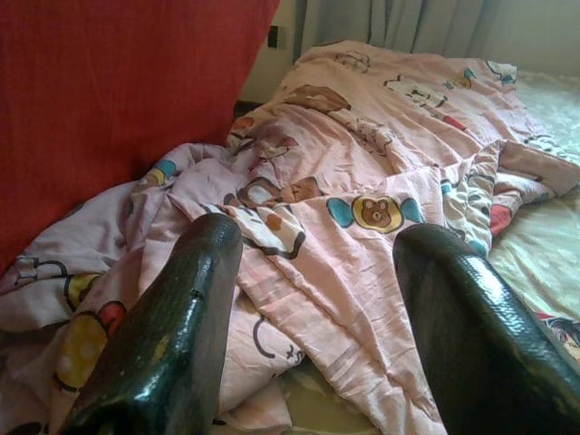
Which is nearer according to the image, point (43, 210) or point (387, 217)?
point (43, 210)

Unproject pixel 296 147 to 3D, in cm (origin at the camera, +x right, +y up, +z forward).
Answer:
(1.2, 13.9, 73.3)

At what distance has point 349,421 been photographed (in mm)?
372

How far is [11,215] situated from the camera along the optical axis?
1.134 feet

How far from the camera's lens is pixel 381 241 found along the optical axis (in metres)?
0.510

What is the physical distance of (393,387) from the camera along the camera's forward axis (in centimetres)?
38.0

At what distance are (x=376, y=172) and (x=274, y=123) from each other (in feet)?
0.899

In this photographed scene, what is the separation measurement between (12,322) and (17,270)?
0.052 meters

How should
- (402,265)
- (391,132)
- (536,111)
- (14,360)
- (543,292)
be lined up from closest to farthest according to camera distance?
(402,265), (14,360), (543,292), (391,132), (536,111)

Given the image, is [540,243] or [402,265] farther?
[540,243]

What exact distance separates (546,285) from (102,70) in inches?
25.69

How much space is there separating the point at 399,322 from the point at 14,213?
42.1cm

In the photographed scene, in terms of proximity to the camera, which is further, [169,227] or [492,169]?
[492,169]

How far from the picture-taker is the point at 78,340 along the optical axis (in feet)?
1.121

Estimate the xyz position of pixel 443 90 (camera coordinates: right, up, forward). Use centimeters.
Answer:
(46.5, 38.3, 109.9)

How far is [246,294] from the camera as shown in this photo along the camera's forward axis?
401 mm

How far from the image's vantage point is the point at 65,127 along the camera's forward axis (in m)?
0.358

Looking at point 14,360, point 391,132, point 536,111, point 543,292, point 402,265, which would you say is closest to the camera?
point 402,265

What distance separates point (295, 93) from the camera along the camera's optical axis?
1.010 metres

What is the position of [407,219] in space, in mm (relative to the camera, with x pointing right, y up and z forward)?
(177, -5, 551)

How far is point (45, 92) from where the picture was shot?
12.21 inches

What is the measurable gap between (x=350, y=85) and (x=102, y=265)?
33.75 inches

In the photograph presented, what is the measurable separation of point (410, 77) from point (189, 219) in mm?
998
